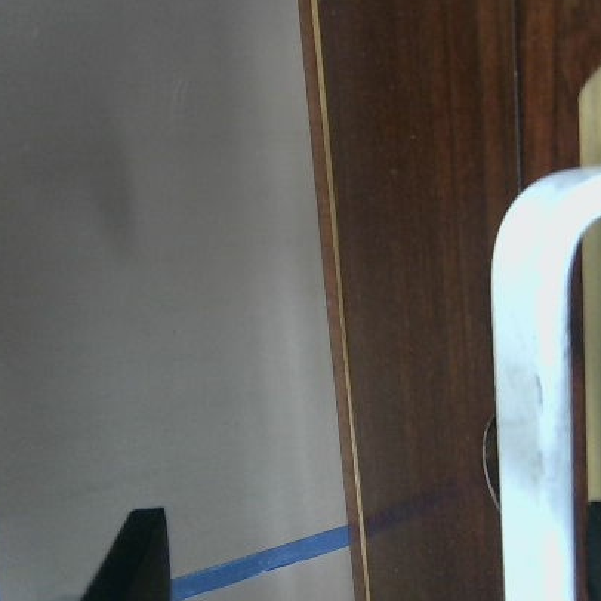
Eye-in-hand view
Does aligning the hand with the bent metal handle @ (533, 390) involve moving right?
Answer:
yes
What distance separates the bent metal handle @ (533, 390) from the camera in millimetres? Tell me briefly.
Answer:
Approximately 124 millimetres.
